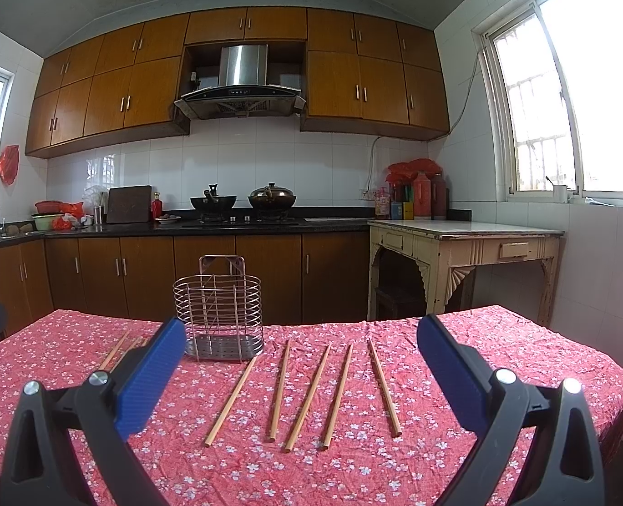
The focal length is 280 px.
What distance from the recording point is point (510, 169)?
1.37 m

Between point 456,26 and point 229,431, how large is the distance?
98.92 inches

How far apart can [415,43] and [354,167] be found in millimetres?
1200

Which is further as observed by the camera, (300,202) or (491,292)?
(300,202)

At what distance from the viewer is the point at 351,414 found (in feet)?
1.01

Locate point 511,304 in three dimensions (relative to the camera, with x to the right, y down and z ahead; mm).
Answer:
(1182, 316, 1323)

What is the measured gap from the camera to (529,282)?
3.886 feet

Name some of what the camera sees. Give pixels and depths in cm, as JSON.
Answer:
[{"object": "cream side table", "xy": [463, 245], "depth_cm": 84.5}]

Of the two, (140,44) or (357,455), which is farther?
(140,44)

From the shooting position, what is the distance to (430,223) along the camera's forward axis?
1.32 m

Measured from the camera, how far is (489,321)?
0.56m

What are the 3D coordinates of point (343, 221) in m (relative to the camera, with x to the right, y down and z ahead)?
(0.215, -0.210, 1.850)

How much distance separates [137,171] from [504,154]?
2.67m

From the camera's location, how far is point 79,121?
1390 millimetres

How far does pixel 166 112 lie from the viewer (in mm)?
1509

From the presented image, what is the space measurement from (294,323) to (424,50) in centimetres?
228.0

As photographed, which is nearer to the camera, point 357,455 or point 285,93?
point 357,455

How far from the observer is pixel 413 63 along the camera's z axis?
1683 mm
